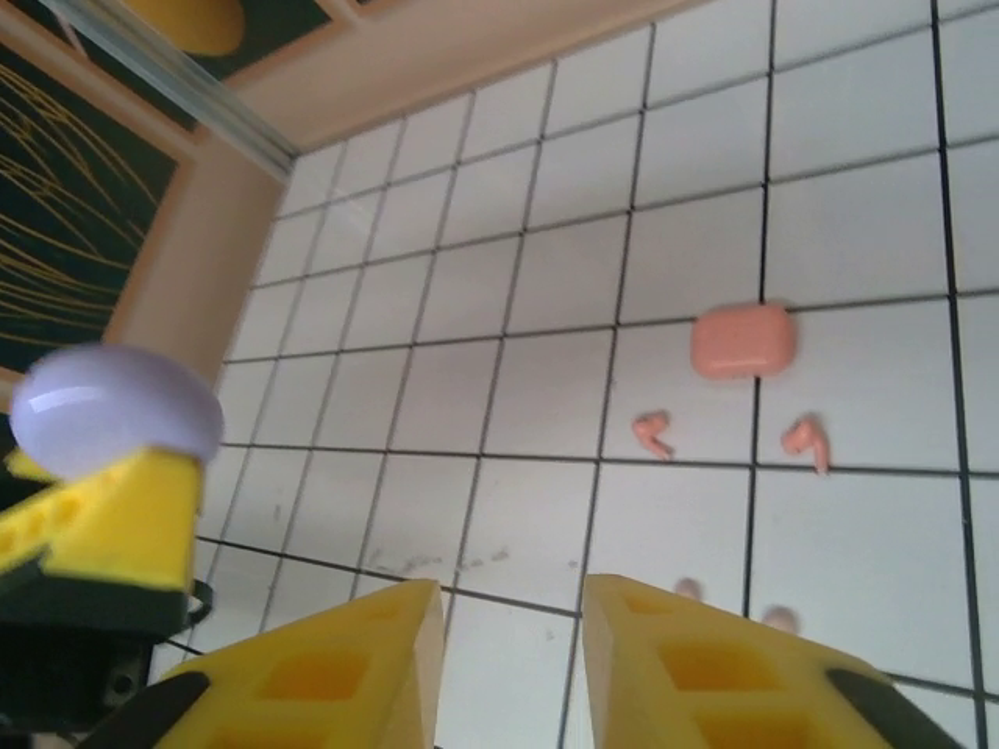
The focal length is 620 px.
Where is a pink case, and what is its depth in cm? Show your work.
Pixel: (746, 339)
Edges: (692, 341), (795, 341)
Size in pixels = 795 - 692 = 103 px
Actual size ≈ 5.9 cm
Depth = focal length * actual size / size in pixels = 620 * 5.9 / 103 = 35.5 cm
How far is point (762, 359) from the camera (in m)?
0.36
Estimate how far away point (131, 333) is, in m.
0.71
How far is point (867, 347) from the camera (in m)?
0.35
